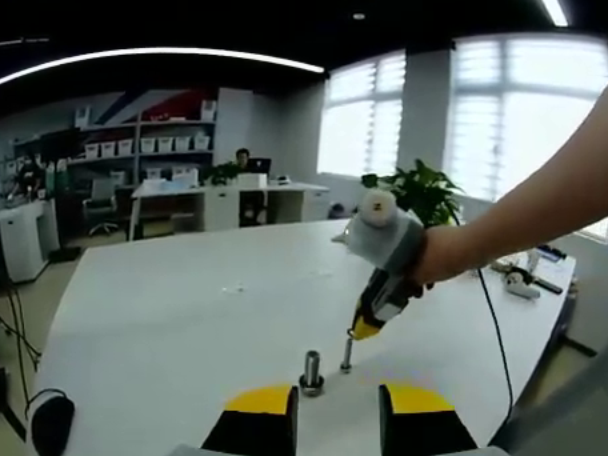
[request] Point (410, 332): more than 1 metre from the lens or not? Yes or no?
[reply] no
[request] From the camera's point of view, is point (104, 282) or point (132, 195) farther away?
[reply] That would be point (132, 195).
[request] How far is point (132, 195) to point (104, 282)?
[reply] I get 2.62 metres.
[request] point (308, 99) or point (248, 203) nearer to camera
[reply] Point (248, 203), it seems.
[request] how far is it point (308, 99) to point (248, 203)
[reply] I'd say 2.44 metres.
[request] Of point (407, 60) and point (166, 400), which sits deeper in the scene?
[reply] Point (407, 60) is the more distant one.
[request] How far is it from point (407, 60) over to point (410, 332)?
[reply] Roughly 3.45 metres in a straight line.
